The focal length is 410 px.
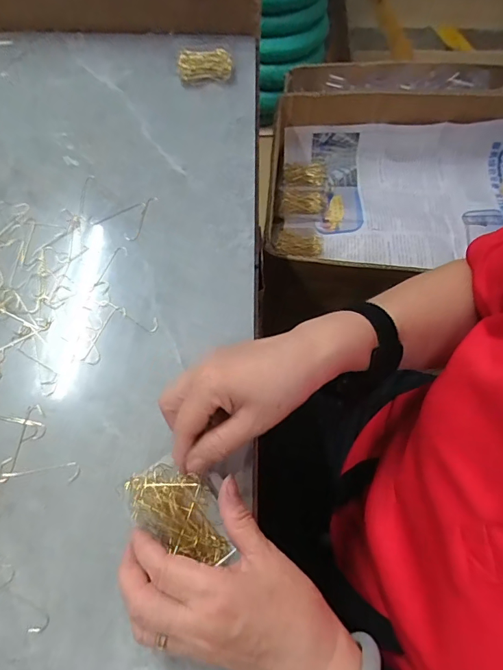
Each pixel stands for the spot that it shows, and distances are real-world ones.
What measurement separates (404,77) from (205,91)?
0.772m

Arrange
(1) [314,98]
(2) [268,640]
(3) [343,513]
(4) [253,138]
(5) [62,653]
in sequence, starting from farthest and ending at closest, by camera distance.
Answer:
1. (1) [314,98]
2. (4) [253,138]
3. (3) [343,513]
4. (5) [62,653]
5. (2) [268,640]

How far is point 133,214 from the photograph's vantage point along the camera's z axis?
45.5 centimetres

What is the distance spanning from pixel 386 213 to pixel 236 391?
0.542m

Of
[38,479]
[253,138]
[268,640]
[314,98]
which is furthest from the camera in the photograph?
[314,98]

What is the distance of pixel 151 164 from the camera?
496 millimetres

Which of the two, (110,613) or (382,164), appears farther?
(382,164)

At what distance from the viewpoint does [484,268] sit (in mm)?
327

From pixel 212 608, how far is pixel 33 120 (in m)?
0.585

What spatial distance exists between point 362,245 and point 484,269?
1.203ft

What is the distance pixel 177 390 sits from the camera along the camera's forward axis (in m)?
0.301

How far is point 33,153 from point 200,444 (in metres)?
0.432

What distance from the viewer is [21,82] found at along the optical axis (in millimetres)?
582

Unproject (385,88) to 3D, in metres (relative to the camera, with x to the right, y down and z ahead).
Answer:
(0.361, -0.666, 1.118)

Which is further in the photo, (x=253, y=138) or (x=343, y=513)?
(x=253, y=138)

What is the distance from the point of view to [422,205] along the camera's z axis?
2.343ft

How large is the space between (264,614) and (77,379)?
23.6 centimetres

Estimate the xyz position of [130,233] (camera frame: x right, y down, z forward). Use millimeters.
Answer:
(-129, -108, 442)

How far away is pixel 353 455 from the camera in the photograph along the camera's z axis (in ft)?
1.490

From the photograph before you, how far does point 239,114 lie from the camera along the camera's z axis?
1.778ft

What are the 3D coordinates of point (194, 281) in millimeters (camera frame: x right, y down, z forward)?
(-58, -54, 419)

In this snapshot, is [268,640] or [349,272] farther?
[349,272]

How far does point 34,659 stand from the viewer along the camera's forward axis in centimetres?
27.4
